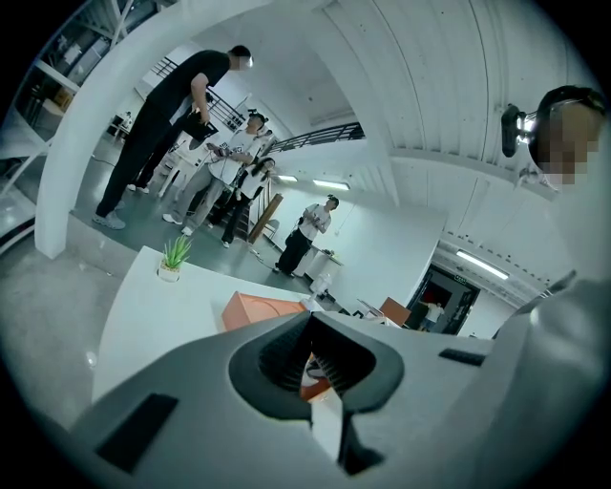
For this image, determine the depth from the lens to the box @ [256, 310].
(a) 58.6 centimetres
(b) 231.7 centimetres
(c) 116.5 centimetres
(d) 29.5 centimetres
d

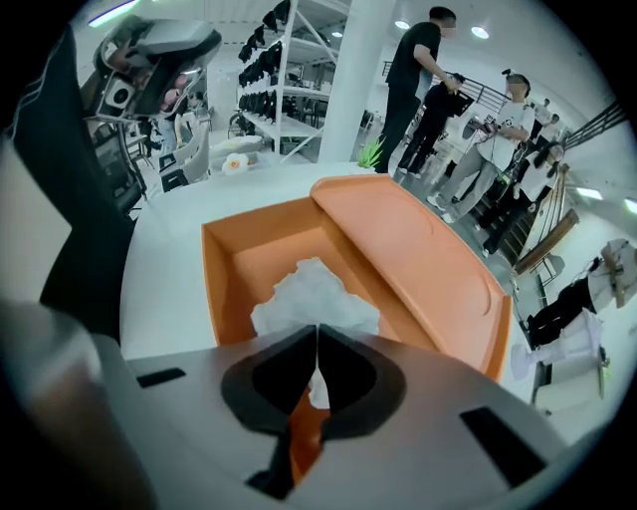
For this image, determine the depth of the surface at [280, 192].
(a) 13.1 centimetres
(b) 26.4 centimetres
b

